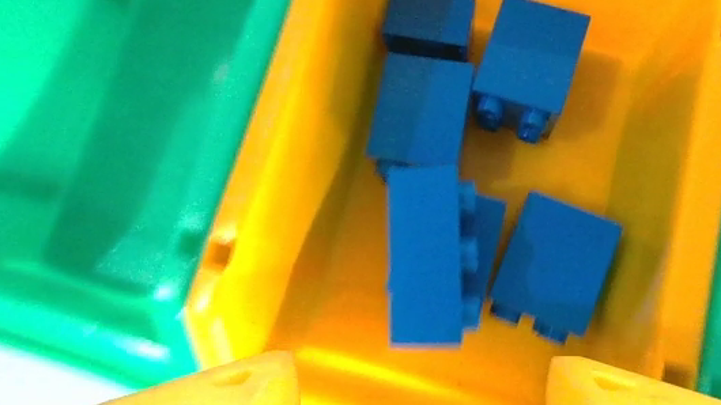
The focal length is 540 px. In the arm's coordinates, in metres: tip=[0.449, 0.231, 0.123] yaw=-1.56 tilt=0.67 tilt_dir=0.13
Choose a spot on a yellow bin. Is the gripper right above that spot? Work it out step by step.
Yellow bin: pixel (327, 49)
Where the gripper would land: (441, 357)
Gap right in the image ≈ -0.032 m
Gap up in the image ≈ 0.086 m
Image right, in the arm's axes = (cos(yaw), sin(yaw)) = (cos(-1.56), sin(-1.56)) = (0.011, -1.000)
Image up, in the arm's axes = (-sin(yaw), cos(yaw)) = (1.000, 0.011)
Move = gap right · image right + gap up · image up = -0.032 · (0.011, -1.000) + 0.086 · (1.000, 0.011) = (0.086, 0.033) m
Target = tip + move = (0.449, 0.231) + (0.086, 0.033) = (0.535, 0.264) m
Length of the move = √(0.086² + 0.033²) = 0.092 m
Lined up (within 0.02 m)? 0.092 ≥ 0.02, so no
